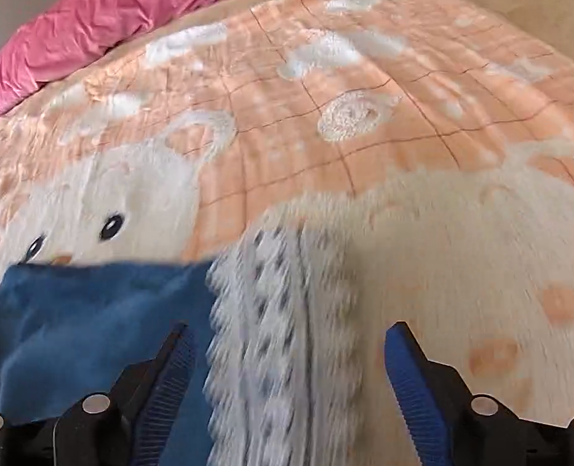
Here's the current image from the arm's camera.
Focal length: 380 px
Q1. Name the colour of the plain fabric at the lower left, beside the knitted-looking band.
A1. Blue

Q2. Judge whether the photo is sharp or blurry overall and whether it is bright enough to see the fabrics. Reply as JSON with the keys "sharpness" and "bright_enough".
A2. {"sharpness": "blurry", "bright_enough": true}

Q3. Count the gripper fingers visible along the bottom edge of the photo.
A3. Two

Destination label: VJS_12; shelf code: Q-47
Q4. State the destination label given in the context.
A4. VJS_12

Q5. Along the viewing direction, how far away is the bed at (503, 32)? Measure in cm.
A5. Estimated at 32.0 centimeters.

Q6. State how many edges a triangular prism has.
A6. Nine edges

